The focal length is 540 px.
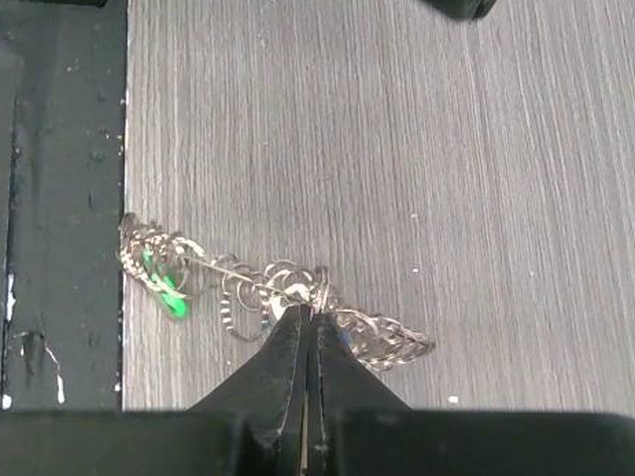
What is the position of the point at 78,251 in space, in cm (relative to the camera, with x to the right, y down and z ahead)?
(-13.4, 0.8, 30.0)

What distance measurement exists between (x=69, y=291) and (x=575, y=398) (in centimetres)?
30.7

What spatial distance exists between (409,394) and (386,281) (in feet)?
0.222

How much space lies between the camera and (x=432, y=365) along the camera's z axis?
0.318 metres

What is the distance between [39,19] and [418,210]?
0.256m

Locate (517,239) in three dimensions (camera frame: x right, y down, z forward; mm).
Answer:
(129, 1, 345)

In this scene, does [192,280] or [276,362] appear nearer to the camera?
[276,362]

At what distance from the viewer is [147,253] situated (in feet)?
1.002

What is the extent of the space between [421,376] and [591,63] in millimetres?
253

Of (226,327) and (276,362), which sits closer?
(276,362)

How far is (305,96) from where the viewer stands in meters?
0.342

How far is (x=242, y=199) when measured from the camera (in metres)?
0.321

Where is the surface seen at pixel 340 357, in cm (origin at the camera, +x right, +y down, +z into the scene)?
(0.5, 2.3, 10.4)

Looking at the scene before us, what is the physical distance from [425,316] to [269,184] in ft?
0.405

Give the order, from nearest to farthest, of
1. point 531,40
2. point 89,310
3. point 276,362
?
point 276,362, point 89,310, point 531,40

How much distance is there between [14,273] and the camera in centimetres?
29.1

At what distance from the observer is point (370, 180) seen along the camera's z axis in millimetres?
337

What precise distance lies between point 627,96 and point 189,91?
0.302 m

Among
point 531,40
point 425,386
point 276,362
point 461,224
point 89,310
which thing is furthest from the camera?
point 531,40

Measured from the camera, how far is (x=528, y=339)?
33.1 centimetres

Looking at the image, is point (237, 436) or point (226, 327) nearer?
point (237, 436)

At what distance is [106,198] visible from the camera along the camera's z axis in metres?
0.308

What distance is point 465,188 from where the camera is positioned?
346 millimetres
